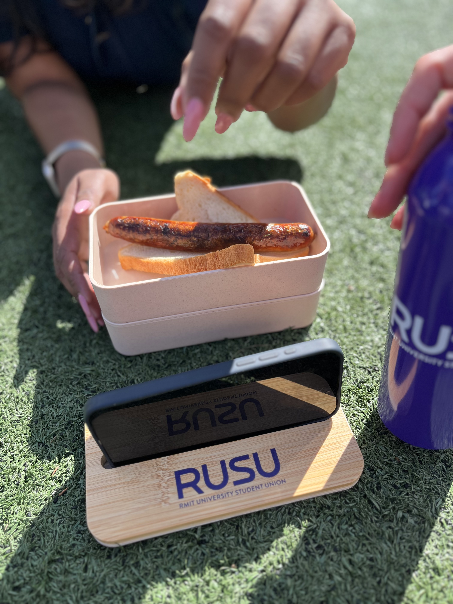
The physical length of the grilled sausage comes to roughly fourteen centimetres.
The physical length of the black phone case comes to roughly fourteen centimetres.
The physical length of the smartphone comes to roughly fifteen centimetres.
